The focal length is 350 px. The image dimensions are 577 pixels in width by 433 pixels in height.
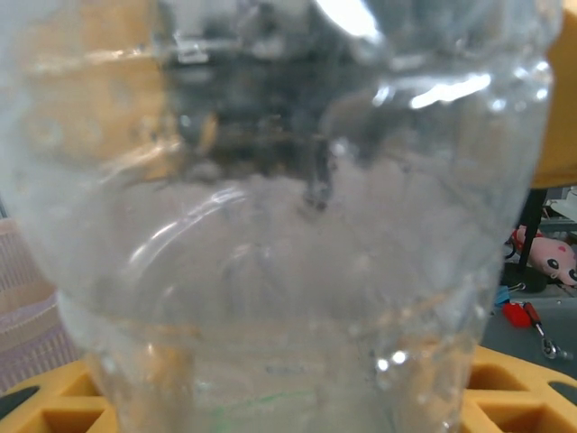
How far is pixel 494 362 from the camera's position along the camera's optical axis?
2.69 inches

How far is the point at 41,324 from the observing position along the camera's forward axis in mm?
303

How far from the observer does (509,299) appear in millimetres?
771

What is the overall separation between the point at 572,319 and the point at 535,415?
2.895 ft

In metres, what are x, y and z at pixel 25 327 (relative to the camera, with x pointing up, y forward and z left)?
(-0.095, 0.292, 0.218)

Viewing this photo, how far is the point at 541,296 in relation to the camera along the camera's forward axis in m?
0.789

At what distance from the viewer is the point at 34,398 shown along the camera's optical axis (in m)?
0.061

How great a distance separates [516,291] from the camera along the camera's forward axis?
2.604 ft

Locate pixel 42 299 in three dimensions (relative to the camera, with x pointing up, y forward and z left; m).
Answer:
(-0.132, 0.536, 0.373)

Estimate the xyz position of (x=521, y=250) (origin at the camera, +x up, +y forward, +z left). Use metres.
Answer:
(-0.091, 0.876, -0.596)

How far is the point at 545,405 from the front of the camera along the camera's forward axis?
55 mm

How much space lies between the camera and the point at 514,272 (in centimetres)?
84.5

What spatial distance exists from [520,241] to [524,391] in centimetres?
98.8

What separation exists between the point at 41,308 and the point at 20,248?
10.25 inches

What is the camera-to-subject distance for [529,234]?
0.850 metres
